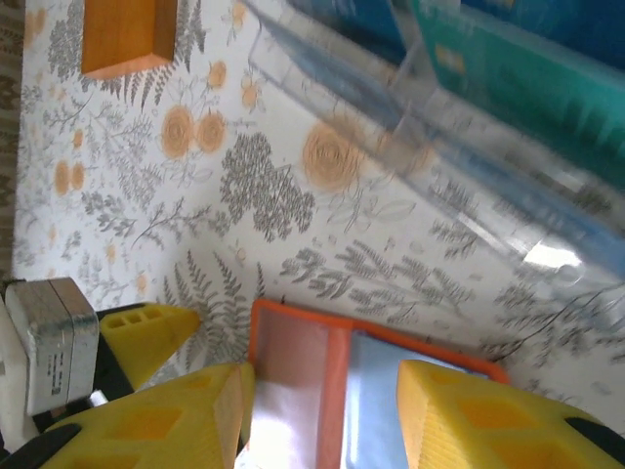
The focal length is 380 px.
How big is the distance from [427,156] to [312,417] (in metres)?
0.15

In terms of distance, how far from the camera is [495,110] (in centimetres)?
13.3

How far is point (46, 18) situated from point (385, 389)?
0.55 meters

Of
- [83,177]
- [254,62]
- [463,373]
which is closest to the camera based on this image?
[463,373]

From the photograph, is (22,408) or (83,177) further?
(83,177)

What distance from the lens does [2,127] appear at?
54.3 centimetres

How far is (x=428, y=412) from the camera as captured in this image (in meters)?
0.07

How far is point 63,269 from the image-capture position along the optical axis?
41.9 cm

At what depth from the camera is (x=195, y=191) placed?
0.28 metres

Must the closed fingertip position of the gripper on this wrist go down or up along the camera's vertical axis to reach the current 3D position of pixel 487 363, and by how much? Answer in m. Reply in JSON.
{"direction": "down", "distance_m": 0.019}

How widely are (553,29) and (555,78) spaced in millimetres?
11

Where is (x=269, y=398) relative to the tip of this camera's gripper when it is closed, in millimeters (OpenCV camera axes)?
(-29, 63, 136)

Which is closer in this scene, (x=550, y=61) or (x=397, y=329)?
(x=550, y=61)

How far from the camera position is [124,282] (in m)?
0.34

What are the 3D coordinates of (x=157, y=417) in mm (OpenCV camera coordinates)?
(-30, 35, 71)

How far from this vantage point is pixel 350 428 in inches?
7.43

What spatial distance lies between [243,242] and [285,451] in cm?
12.6

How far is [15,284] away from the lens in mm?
155

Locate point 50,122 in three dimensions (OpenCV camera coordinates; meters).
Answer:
(-0.309, -0.130, 0.439)

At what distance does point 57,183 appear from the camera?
0.43m

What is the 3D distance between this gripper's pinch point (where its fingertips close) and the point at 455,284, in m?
0.10

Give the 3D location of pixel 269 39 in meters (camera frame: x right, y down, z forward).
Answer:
(-0.029, -0.121, 0.235)

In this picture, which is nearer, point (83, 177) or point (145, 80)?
point (145, 80)

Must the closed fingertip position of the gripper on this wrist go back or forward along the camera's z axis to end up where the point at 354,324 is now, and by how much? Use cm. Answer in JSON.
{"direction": "forward", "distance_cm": 10.1}

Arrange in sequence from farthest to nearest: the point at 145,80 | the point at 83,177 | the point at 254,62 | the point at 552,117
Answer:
the point at 83,177 > the point at 145,80 > the point at 254,62 > the point at 552,117

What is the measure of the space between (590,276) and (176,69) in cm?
29.6

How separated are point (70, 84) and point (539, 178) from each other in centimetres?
45.7
